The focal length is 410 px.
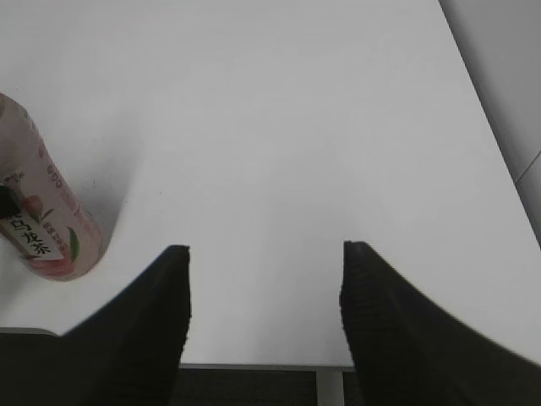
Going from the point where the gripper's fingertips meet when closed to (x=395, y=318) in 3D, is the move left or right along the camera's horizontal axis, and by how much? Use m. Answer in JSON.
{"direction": "right", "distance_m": 0.025}

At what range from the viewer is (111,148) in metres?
0.458

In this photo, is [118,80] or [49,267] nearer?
[49,267]

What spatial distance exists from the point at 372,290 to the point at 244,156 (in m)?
0.371

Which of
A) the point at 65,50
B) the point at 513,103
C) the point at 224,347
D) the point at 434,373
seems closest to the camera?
the point at 434,373

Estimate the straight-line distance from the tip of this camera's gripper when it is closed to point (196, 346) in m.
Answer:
0.244

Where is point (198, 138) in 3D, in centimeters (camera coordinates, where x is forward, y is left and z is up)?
(47.0, 8.4, 5.5)

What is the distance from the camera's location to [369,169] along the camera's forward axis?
0.446 metres

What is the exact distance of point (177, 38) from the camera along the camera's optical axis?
0.579m

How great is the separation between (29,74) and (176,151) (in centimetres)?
23.6

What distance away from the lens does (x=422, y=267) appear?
379mm

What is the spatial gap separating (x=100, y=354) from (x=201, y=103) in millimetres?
456

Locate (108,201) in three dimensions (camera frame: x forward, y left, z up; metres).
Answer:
(0.417, 0.164, -0.015)

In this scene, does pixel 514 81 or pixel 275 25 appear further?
pixel 275 25

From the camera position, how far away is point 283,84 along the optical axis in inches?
20.71

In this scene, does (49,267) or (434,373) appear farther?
(49,267)

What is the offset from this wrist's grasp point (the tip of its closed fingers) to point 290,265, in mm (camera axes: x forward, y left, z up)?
(257, -17, -46)

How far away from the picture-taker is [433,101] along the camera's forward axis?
0.511m

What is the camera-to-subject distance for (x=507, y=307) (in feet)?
1.178

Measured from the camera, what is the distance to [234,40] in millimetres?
579

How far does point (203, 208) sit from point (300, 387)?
0.707 meters

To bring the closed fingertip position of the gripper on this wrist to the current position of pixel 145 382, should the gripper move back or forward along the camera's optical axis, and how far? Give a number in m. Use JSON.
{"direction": "back", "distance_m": 0.040}

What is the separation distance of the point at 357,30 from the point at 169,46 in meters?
0.266

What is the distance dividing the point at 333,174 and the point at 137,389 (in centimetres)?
37.9

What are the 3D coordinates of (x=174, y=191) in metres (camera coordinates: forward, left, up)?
(0.425, 0.100, -0.005)

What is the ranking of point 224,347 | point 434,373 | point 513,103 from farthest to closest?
point 513,103 → point 224,347 → point 434,373

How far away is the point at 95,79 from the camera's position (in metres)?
0.526
